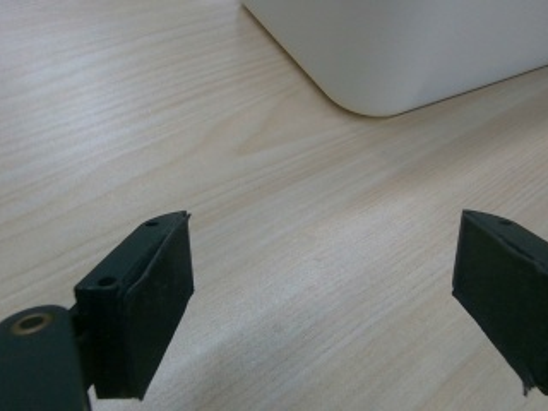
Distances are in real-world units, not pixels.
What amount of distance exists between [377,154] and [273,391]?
4.99 inches

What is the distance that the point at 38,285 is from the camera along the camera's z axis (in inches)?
5.75

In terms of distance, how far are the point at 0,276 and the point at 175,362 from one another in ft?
0.253

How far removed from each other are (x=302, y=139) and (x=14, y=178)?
138 mm

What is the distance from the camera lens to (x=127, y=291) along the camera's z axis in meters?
0.067

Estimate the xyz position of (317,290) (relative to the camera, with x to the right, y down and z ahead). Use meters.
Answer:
(0.018, 0.034, 0.150)

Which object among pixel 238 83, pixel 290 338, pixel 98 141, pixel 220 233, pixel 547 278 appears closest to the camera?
pixel 547 278

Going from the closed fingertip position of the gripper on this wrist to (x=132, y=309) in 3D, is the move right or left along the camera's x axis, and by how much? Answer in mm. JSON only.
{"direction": "left", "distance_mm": 41}

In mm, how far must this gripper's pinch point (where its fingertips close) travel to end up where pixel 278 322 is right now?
49

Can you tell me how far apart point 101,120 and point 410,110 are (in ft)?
0.555

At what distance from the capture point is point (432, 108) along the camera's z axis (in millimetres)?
221

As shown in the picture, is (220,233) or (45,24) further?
(45,24)

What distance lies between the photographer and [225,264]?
154 millimetres

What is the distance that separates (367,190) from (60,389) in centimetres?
15.3

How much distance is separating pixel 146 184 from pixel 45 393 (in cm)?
13.5

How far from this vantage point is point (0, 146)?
187mm

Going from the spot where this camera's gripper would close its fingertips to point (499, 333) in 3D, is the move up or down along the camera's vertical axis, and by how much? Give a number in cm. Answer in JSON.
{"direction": "down", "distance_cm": 2.0}

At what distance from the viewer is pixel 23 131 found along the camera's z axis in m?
0.193

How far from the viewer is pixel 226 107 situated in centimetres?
21.2

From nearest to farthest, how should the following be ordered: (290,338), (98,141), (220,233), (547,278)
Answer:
(547,278) → (290,338) → (220,233) → (98,141)

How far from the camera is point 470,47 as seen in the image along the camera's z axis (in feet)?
0.597

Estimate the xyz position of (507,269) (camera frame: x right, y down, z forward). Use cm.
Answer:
(4.8, 1.3, 7.4)

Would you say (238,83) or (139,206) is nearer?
(139,206)

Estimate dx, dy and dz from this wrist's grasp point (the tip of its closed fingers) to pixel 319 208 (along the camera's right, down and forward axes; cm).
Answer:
(0.5, -0.6, 6.1)

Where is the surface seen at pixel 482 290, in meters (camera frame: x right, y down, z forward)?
(0.048, 0.019, 0.082)

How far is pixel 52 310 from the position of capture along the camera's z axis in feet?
0.221

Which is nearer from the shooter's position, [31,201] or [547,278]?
[547,278]
